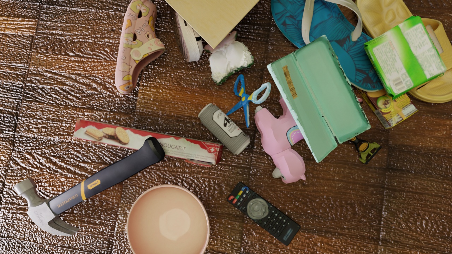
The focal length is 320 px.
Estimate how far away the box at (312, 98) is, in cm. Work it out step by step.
Opposite edges: (297, 49), (345, 141)
Actual size ≈ 18.0 cm
Apparent size = √((345 − 297)² + (141 − 49)²) = 104 px
Distance from the camera = focal length × actual size / apparent size = 320 × 18.0 / 104 = 55.4 cm
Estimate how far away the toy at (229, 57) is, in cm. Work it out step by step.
Opposite edges: (211, 76), (250, 52)
Actual size ≈ 9.1 cm
Apparent size = √((250 − 211)² + (76 − 52)²) = 46 px
Distance from the camera = focal length × actual size / apparent size = 320 × 9.1 / 46 = 63.3 cm
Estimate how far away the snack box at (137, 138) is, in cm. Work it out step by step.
Opposite edges: (74, 129), (221, 156)
Actual size ≈ 28.3 cm
Apparent size = √((221 − 74)² + (156 − 129)²) = 149 px
Distance from the camera = focal length × actual size / apparent size = 320 × 28.3 / 149 = 60.8 cm
